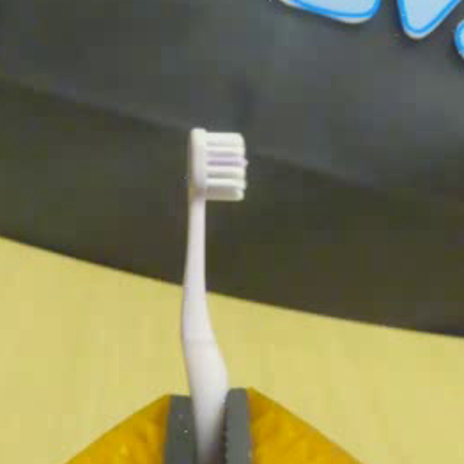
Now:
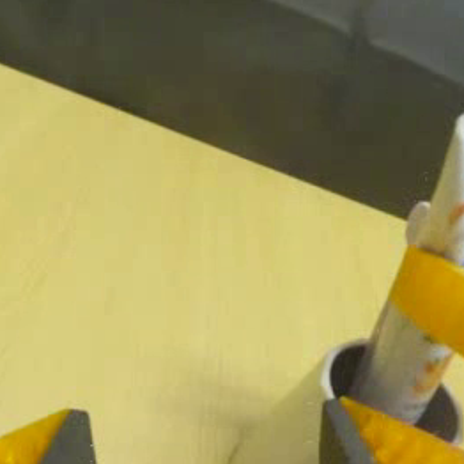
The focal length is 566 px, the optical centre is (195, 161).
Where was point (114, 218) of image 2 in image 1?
[4, 358]
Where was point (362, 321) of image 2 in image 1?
hidden
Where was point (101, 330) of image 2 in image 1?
out of view
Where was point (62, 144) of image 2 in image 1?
out of view
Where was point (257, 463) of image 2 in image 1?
out of view
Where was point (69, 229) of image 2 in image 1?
out of view
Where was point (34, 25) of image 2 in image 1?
out of view
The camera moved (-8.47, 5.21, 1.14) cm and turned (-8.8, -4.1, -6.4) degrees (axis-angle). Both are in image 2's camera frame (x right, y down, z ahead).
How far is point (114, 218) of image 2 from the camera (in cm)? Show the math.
In image 1: (4, 358)
Lens distortion: too large to triangulate
Depth by eye ≈ 49.2 cm
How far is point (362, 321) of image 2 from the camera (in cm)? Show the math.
In image 1: hidden, so can't triangulate
Depth by eye ≈ 48.5 cm
